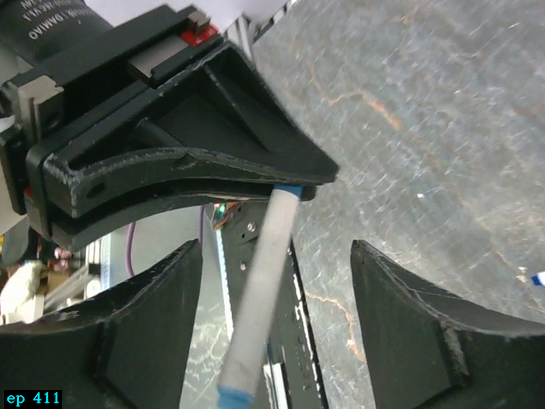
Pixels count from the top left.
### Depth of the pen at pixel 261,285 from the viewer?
~14.2 centimeters.

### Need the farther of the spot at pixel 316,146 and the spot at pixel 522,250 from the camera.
The spot at pixel 522,250.

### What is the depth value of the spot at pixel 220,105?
~16.0 centimeters.

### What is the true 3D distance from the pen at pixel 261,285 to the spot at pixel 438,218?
~25.1 centimeters.

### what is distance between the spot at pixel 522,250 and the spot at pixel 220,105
~26.5 centimeters.

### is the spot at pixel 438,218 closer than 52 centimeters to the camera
Yep.

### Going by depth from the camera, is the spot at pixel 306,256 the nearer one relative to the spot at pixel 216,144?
Nope.

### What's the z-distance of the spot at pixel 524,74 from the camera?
~31.3 centimeters.

